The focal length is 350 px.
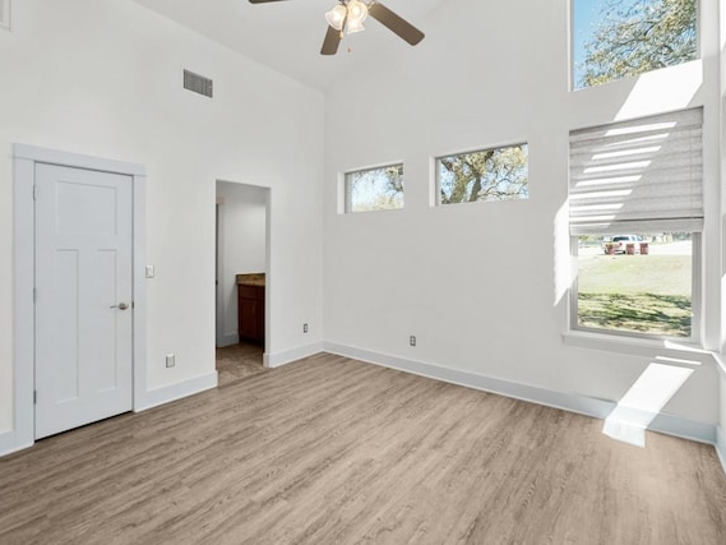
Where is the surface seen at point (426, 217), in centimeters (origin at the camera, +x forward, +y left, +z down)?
(424, -77, -66)

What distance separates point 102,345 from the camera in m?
3.25

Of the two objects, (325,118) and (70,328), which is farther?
(325,118)

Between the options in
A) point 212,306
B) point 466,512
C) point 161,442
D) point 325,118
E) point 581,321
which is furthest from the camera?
point 325,118

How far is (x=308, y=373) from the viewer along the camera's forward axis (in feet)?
14.5

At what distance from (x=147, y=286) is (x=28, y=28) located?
2.18 metres

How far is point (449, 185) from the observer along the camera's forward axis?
165 inches

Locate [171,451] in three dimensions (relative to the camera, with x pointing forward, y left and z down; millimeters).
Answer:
(2729, 1437, 1346)

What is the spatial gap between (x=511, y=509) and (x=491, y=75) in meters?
3.86

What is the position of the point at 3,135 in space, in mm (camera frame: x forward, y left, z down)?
(2712, 2645, -1007)

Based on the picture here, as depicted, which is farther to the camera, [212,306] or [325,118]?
[325,118]

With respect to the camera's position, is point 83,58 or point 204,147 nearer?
point 83,58

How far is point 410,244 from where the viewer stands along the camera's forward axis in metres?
4.40

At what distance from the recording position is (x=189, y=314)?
12.7 ft

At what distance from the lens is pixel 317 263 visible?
208 inches

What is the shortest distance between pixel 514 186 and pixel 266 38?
3.24 m

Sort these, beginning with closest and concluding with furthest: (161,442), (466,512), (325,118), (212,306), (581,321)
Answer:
(466,512) < (161,442) < (581,321) < (212,306) < (325,118)

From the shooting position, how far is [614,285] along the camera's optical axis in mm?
3185

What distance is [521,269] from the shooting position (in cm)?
356

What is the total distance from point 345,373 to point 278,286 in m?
1.44

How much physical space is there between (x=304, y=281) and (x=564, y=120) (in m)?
3.64

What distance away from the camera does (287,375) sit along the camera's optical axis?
14.2 feet

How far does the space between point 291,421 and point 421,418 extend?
3.83 feet
